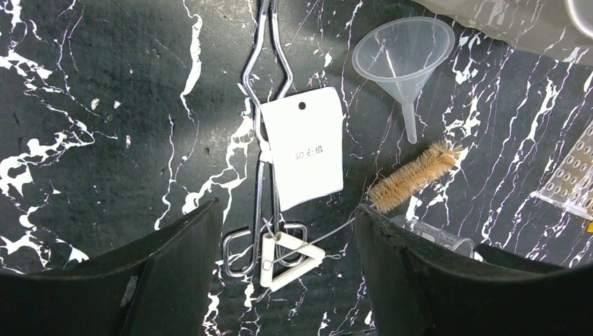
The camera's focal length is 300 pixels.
Question: What's the camera depth reading for the point at (255, 322)?
Answer: 308 millimeters

Question: Which one is less deep in the scene, the point at (393, 281) or the point at (89, 166)?
Answer: The point at (393, 281)

Question: Give me the range from the camera to the point at (553, 223).
Answer: 429 millimeters

Question: Straight-line distance, the point at (255, 322) to the point at (393, 281)?
Answer: 256 millimeters

Question: The point at (560, 155): how much farther than the point at (432, 172)?
Answer: 91 millimeters

Question: How long would a straight line from the point at (432, 172) to the point at (553, 223) be?
Answer: 302 millimeters

Question: Depth of the point at (498, 256) from the viewer?
Answer: 241 millimeters

